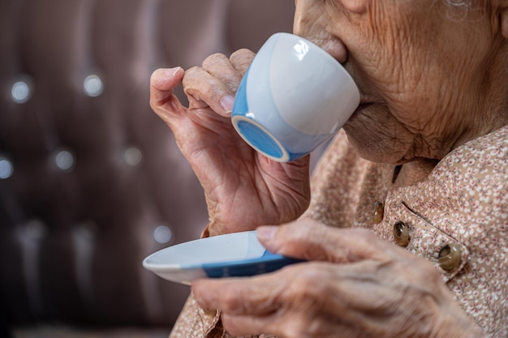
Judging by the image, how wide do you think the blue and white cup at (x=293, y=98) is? The real width of the blue and white cup at (x=293, y=98) is roughly 79 millimetres.
